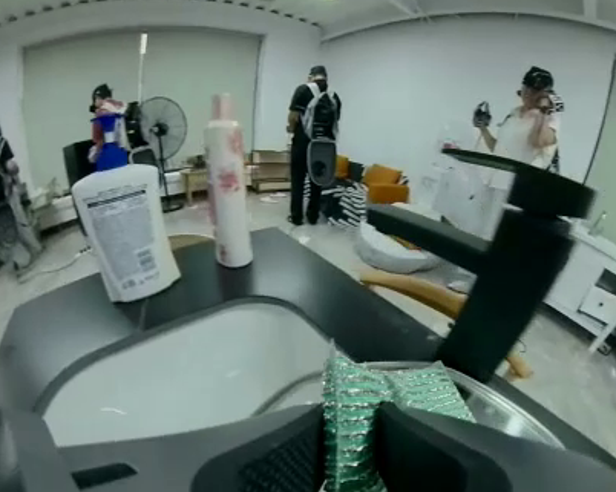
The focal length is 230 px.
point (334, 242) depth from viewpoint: 230.6 cm
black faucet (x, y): (514, 273)
